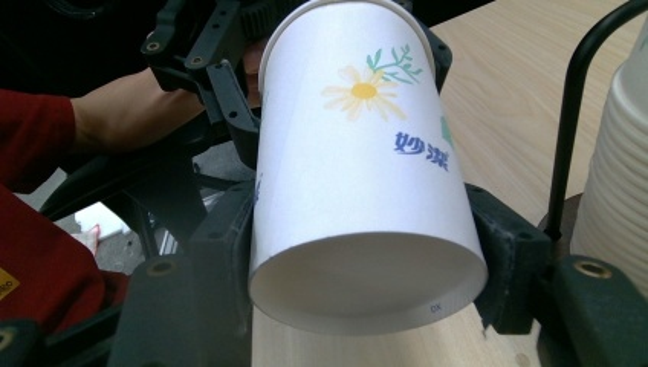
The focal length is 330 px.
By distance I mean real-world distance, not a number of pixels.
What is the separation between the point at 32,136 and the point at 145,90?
12.5 cm

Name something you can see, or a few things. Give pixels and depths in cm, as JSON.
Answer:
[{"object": "red sleeve", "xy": [38, 153], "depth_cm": 35.5}, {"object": "cup", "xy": [359, 153], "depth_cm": 6.0}]

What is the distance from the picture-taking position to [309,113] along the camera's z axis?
6.8 centimetres

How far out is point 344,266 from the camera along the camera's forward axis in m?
0.063

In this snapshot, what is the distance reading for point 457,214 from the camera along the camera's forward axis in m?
0.063

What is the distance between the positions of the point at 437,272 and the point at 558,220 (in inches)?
5.96

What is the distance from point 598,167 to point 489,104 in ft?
0.611

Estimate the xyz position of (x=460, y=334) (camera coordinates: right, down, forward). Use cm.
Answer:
(7.5, 8.3, 18.1)

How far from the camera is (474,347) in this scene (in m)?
0.174

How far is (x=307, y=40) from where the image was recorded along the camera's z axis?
8.1 cm

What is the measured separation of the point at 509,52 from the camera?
34.6cm

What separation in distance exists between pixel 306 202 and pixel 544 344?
0.181 feet

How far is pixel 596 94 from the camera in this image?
0.265m

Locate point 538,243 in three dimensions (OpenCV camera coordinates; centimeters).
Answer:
(4.2, 1.2, 6.5)

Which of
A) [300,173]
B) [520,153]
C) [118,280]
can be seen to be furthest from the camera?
[118,280]

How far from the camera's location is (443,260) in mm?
63

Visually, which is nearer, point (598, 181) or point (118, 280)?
point (598, 181)

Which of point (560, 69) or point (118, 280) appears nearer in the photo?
point (560, 69)
